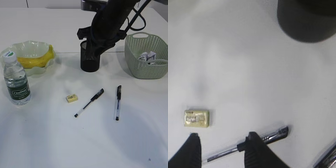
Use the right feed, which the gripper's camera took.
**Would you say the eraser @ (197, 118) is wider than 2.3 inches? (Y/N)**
N

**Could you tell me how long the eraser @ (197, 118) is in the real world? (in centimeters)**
close to 3.7 centimeters

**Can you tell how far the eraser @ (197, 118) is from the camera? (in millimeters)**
Maybe 287 millimeters.

